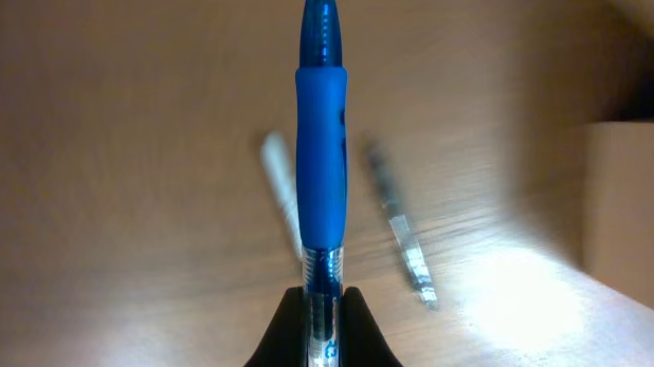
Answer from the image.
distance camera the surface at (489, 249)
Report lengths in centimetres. Roughly 27.1 centimetres
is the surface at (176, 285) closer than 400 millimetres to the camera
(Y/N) Y
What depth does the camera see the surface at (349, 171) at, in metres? Roughly 0.237 metres
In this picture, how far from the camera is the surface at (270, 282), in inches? Roughly 9.6 inches
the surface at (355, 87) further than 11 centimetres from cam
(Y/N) Y
